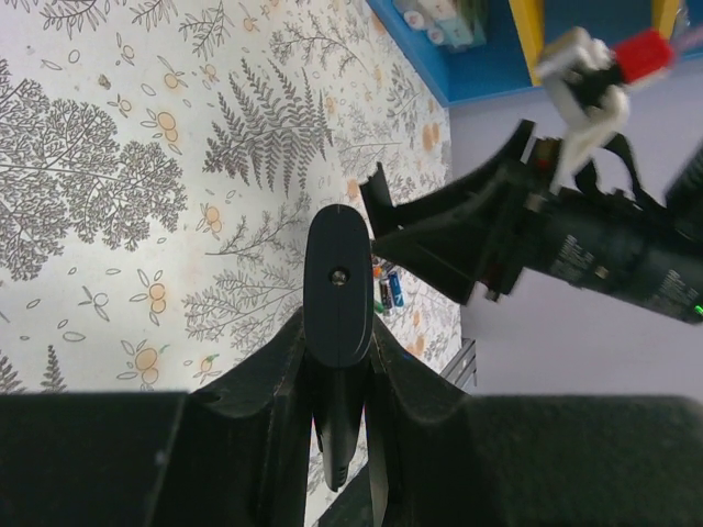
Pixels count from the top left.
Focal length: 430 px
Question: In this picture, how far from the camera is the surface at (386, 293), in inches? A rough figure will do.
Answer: The camera is 19 in from the surface at (386, 293).

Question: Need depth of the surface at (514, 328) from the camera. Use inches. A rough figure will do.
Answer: About 30 in from the camera.

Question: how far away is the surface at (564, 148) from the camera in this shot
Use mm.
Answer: Maybe 227 mm.

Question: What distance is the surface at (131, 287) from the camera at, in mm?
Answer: That's 223 mm.

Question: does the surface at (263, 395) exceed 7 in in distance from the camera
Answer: nope

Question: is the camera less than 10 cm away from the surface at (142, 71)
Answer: nope

